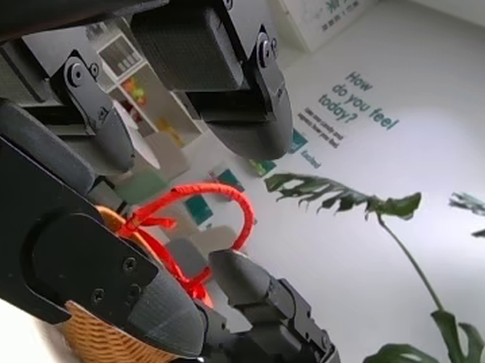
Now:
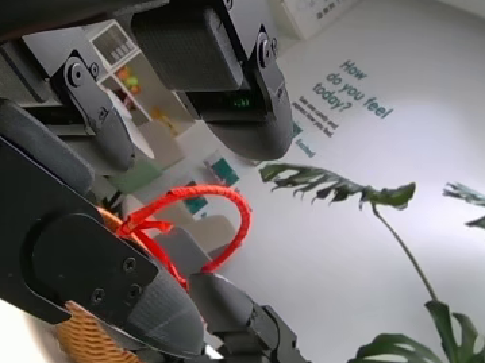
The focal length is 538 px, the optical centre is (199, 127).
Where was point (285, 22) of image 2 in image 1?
[291, 34]
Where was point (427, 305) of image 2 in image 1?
[433, 315]
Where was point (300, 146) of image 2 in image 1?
[305, 157]
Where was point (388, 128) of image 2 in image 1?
[393, 139]
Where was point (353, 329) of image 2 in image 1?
[359, 339]
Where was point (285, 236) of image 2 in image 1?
[291, 247]
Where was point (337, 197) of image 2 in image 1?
[342, 207]
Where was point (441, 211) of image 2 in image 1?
[447, 221]
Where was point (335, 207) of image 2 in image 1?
[340, 217]
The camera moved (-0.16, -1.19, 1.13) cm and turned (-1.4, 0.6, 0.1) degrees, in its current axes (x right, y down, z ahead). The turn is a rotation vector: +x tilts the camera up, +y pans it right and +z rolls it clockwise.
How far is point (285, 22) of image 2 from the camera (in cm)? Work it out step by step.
Same point in image 1: (291, 34)
Lens distortion: small
Without the rotation = (291, 34) rotated by (1.4, -0.6, -0.1) degrees = (285, 20)
Shift in y = 20 - 22 = -2 px, too small to triangulate
Depth by eye ≈ 416.0 cm
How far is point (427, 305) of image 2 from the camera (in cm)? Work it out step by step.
Same point in image 1: (433, 315)
Lens distortion: small
Without the rotation = (433, 315) rotated by (1.4, -0.6, -0.1) degrees = (425, 299)
Shift in y = 299 - 305 = -6 px, too small to triangulate
Depth by eye ≈ 151.7 cm
